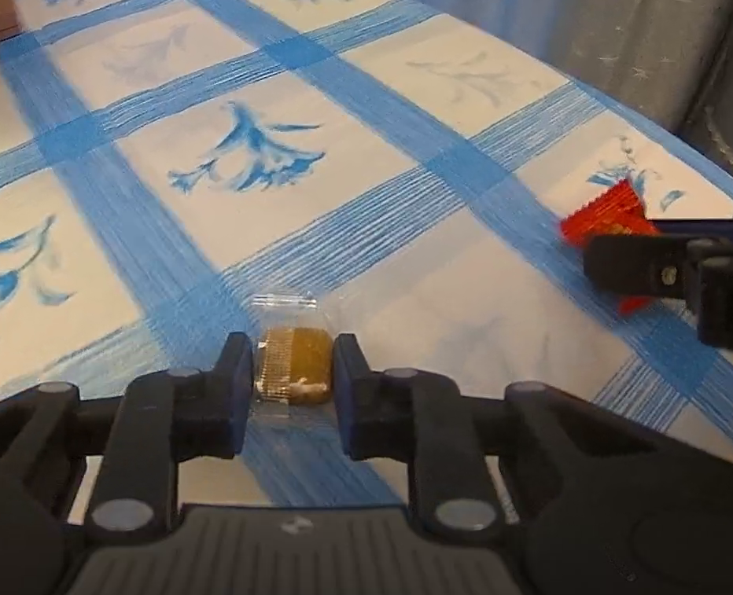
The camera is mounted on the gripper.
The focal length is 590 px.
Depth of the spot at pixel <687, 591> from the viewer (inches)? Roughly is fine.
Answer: Roughly 2 inches from the viewpoint.
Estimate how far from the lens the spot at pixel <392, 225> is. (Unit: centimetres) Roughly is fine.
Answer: About 21 centimetres.
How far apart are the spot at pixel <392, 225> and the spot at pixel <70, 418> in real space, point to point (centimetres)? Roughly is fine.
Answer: Just about 14 centimetres.
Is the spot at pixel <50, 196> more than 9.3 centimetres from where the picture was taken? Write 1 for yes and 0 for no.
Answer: 1
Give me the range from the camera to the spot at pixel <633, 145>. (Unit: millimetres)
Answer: About 256 millimetres from the camera.
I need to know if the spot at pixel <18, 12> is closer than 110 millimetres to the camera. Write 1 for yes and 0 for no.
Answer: 0
